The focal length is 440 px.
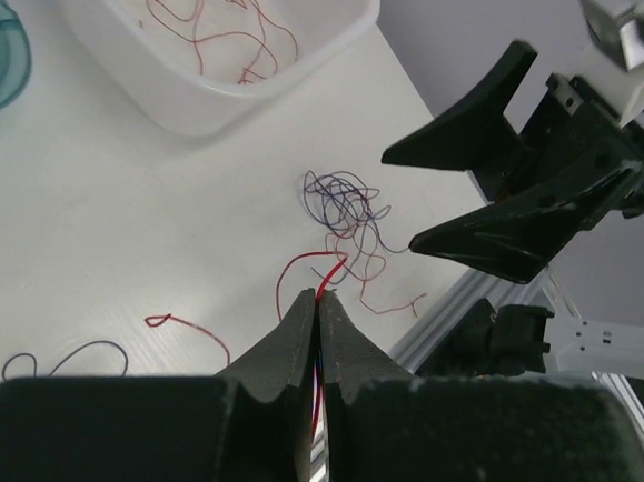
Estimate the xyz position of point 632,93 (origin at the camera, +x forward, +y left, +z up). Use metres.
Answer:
(0.237, -0.169, 0.080)

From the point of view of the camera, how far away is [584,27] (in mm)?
643

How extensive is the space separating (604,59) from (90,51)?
0.51 metres

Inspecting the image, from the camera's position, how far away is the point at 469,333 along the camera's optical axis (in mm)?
651

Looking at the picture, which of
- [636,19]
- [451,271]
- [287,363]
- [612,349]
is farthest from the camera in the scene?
[451,271]

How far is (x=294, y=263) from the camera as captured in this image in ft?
1.85

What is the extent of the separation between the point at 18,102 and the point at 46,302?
0.21 meters

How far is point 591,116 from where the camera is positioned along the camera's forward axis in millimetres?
256

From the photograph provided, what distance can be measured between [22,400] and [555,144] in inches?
12.45

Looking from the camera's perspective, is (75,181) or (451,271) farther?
(451,271)

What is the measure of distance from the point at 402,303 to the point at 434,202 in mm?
196

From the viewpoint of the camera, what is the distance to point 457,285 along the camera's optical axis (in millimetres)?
711

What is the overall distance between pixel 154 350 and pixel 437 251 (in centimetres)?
32.5

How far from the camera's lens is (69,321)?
421 mm

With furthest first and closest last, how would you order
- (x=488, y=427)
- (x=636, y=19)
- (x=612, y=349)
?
(x=612, y=349) → (x=636, y=19) → (x=488, y=427)

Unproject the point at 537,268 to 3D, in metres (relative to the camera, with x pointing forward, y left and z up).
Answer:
(0.276, -0.137, -0.017)

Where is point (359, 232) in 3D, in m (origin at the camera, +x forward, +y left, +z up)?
(0.635, -0.055, 0.012)

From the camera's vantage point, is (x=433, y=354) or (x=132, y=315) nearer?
(x=132, y=315)

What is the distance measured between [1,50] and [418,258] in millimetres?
564

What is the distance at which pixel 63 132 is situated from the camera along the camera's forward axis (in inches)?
18.37

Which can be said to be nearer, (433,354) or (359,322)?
(359,322)

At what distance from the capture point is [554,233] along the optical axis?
0.828ft

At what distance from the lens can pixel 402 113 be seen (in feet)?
2.48
